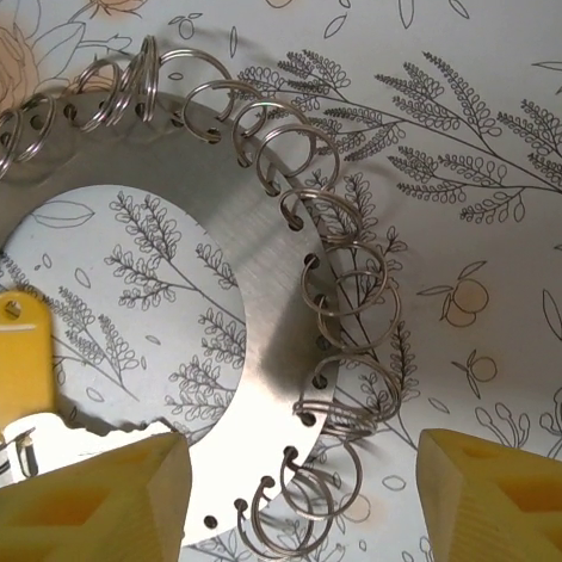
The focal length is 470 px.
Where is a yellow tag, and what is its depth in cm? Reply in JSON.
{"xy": [14, 320], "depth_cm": 14.5}
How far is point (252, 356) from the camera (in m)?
0.136
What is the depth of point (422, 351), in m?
0.129
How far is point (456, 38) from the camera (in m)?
0.122
